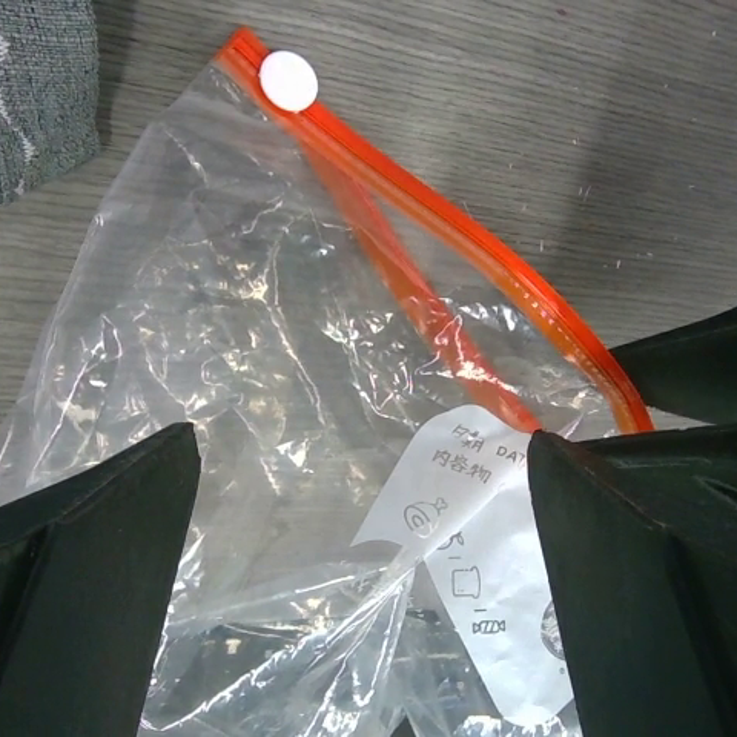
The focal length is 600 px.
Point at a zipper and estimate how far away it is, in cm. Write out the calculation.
Position in the image: (320, 131)
Opposite edges: (224, 48), (645, 406)
Size in pixels = √((645 - 224)² + (406 - 48)²) = 553 px
True size ≈ 16.3 cm
Distance from the camera = focal length · true size / size in pixels = 600 · 16.3 / 553 = 17.7 cm
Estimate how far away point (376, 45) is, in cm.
16.9
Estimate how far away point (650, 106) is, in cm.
19.9
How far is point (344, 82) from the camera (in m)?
0.171
